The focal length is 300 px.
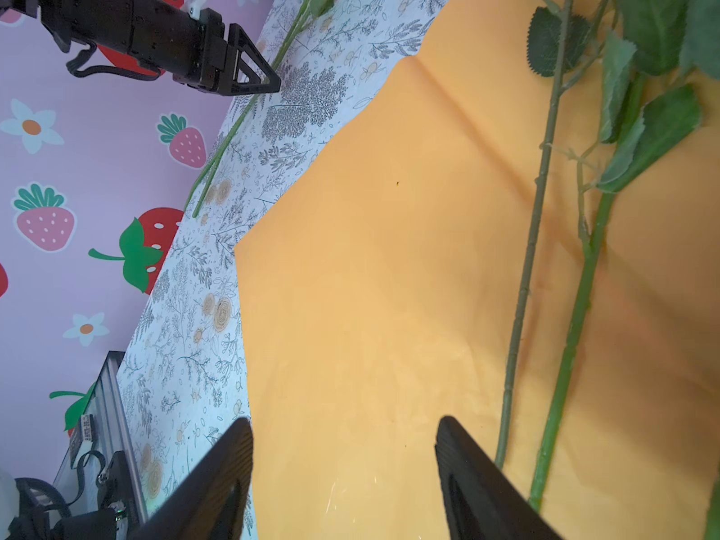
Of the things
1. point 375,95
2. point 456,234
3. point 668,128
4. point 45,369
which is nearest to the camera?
point 668,128

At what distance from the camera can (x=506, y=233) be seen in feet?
0.610

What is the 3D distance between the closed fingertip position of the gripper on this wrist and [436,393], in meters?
0.108

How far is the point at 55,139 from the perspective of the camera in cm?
42.1

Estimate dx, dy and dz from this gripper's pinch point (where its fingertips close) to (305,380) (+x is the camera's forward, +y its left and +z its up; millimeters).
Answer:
(157, 40, -38)

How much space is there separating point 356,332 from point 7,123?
55.5cm

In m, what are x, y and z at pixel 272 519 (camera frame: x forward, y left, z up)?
(0.237, 0.069, -0.183)

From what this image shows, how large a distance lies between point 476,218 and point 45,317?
0.673 m

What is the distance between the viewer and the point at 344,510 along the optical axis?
0.668ft

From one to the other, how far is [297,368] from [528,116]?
242mm

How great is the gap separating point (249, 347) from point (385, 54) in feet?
1.011

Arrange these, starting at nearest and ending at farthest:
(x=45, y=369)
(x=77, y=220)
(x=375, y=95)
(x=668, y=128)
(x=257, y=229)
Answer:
(x=668, y=128) < (x=375, y=95) < (x=257, y=229) < (x=77, y=220) < (x=45, y=369)

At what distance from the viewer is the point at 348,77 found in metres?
0.324

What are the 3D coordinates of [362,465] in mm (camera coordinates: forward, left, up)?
(204, -1, -121)

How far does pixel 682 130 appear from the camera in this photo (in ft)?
0.472

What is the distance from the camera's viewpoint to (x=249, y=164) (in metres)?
0.414

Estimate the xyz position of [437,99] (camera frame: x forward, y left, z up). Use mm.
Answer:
(241, -61, 127)

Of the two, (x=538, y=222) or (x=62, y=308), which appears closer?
(x=538, y=222)

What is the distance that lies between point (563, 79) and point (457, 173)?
73 millimetres

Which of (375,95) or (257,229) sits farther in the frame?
(257,229)

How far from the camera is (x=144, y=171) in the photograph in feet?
1.672

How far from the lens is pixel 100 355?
0.556m

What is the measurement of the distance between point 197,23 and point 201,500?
1.145 ft

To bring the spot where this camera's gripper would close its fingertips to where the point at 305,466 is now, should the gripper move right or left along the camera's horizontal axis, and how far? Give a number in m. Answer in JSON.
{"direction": "left", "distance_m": 0.036}

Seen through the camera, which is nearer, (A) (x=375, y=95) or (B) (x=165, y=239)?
(A) (x=375, y=95)

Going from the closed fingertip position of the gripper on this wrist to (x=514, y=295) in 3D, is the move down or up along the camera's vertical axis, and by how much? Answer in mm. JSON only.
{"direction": "up", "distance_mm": 35}

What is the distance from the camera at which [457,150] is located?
0.720 feet
